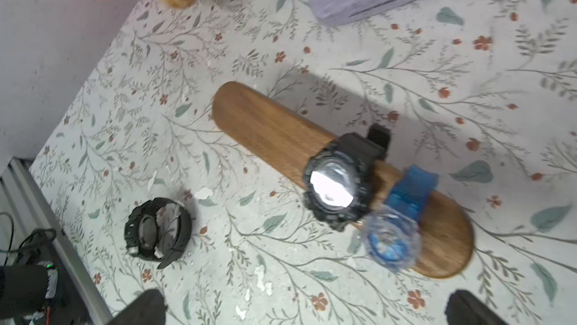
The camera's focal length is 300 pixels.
Could you work out the distance between the chunky black watch at x=338, y=172 and the brown wooden stand at x=280, y=137?
Answer: ~71 mm
Could a parallel gripper set to 82 mm close around the chunky black watch at x=338, y=172? Write 1 for yes and 0 for no.
Answer: 1
